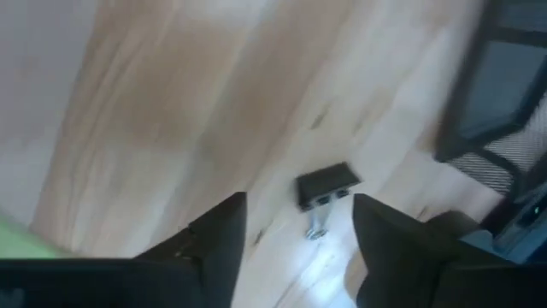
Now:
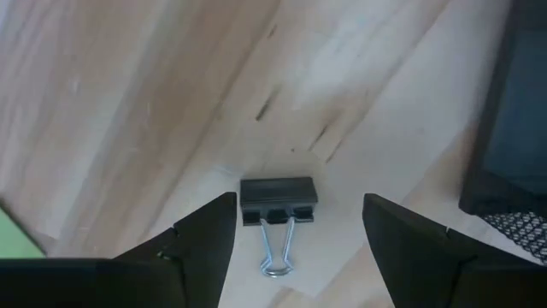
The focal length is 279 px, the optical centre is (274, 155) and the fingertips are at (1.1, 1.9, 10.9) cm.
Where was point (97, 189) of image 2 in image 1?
[177, 212]
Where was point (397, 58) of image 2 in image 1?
[411, 64]
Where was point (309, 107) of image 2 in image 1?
[352, 110]
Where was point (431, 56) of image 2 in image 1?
[432, 57]
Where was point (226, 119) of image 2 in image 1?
[287, 134]
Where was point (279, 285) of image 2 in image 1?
[317, 243]
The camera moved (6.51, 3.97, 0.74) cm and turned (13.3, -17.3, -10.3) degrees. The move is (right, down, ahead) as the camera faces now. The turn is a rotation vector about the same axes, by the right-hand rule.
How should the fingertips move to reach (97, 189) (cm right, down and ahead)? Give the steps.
In image 1: (177, 212)
Lens distortion: small
With the camera's turn undone = (177, 212) rotated by (-13.3, 17.3, 10.3) degrees = (247, 267)
Parallax in x = 247 − 97 = 150 px
Pixels from centre = 247 − 274 = -27 px
Depth = (focal length × move right − pixels from centre × move ahead) ÷ parallax = (279 × 6.51 − (-27) × 0.74) ÷ 150 = (1816.29 − (-19.98)) ÷ 150 = 1836.27 ÷ 150 = 12.2 cm
Right of the camera = (x − centre x) × depth ÷ focal length = (97 − 274) × 12.2 ÷ 279 = -7.7 cm
Down from the camera = (y − centre y) × depth ÷ focal length = (189 − 155) × 12.2 ÷ 279 = 1.5 cm
Offset = (right, down, depth) − fingertips = (-7.7, 1.5, 12.2) − (1.1, 1.9, 10.9) = (-8.8, -0.4, 1.3) cm
If I closed now, would that point be between the fingertips? no
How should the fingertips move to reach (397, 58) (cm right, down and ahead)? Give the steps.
In image 1: (411, 64)
Lens distortion: small
With the camera's turn undone = (411, 64) rotated by (-13.3, 17.3, 10.3) degrees = (541, 158)
Parallax in x = 541 − 397 = 144 px
Pixels from centre = 541 − 274 = 267 px
Depth = (focal length × move right − pixels from centre × move ahead) ÷ parallax = (279 × 6.51 − 267 × 0.74) ÷ 144 = (1816.29 − 197.58) ÷ 144 = 1618.71 ÷ 144 = 11.2 cm
Right of the camera = (x − centre x) × depth ÷ focal length = (397 − 274) × 11.2 ÷ 279 = 4.9 cm
Down from the camera = (y − centre y) × depth ÷ focal length = (58 − 155) × 11.2 ÷ 279 = -3.9 cm
Offset = (right, down, depth) − fingertips = (4.9, -3.9, 11.2) − (1.1, 1.9, 10.9) = (3.8, -5.8, 0.3) cm
If I closed now, would that point be between the fingertips? no
